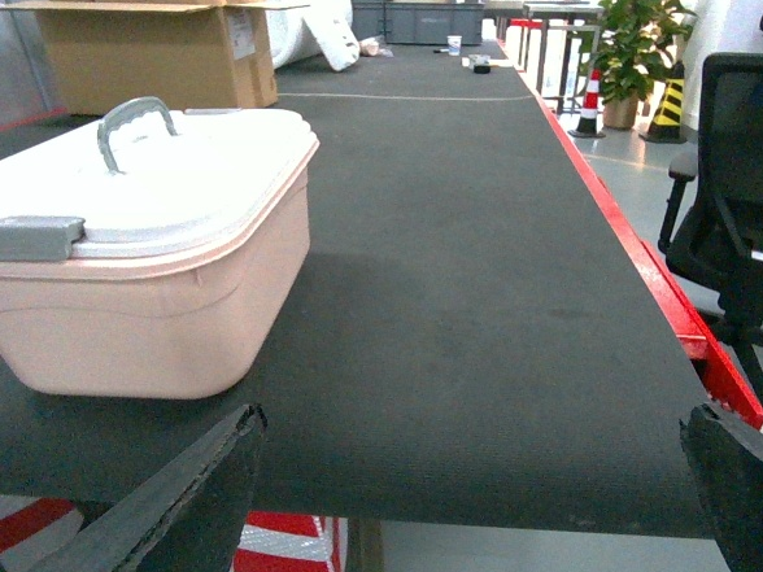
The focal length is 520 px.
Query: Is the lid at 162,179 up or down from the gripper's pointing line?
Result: Down.
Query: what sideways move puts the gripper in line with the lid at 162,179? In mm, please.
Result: Left 209 mm.
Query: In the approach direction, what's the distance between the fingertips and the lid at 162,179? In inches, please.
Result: 12.1 in.
